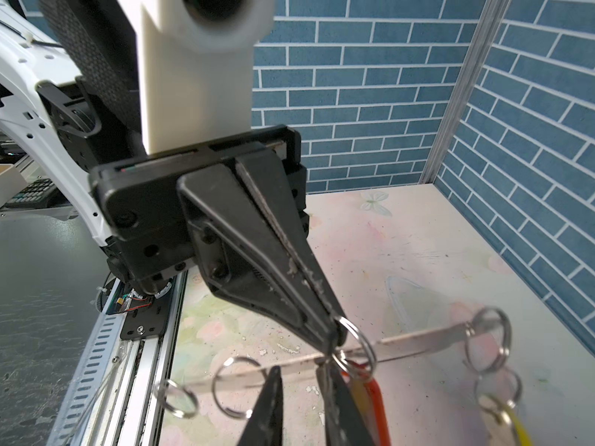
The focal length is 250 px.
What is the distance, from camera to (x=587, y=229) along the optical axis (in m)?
0.441

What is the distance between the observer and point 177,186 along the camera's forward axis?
91mm

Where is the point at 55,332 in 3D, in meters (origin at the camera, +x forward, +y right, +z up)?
(0.432, -0.419, -0.176)

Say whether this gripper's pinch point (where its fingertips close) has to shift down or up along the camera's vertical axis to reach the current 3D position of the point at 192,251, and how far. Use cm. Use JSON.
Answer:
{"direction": "up", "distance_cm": 4.2}

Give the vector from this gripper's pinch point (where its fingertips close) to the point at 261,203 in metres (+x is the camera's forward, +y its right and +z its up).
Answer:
(0.001, -0.013, 0.061)

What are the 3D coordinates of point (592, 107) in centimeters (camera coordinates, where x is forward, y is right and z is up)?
(42.7, 49.9, 18.4)

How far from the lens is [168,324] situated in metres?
0.447

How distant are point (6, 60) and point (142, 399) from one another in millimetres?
400

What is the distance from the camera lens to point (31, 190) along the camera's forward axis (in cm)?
70.2

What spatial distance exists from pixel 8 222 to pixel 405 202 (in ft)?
3.344

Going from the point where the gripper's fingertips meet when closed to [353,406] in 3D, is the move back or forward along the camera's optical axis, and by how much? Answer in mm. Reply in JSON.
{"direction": "back", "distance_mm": 22}

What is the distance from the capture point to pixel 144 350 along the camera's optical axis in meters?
0.413

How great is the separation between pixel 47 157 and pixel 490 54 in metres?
0.860

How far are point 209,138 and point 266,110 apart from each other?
0.558 metres

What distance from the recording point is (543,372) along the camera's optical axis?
0.399 metres

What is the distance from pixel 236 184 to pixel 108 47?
0.287ft

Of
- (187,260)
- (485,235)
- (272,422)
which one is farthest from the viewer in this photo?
(485,235)

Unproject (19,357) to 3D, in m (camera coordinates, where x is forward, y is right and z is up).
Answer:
(0.402, -0.447, -0.202)

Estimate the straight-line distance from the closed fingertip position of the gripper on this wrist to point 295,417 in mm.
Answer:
333

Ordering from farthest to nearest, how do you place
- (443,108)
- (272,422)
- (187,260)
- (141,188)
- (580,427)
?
(443,108) > (580,427) > (187,260) > (141,188) > (272,422)

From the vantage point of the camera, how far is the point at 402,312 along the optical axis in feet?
1.553

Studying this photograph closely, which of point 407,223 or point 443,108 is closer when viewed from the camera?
point 407,223

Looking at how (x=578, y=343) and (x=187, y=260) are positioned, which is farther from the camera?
(x=578, y=343)

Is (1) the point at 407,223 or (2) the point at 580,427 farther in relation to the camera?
(1) the point at 407,223

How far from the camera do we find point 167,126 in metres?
0.102

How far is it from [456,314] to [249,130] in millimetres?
520

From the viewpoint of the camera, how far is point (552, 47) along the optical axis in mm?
481
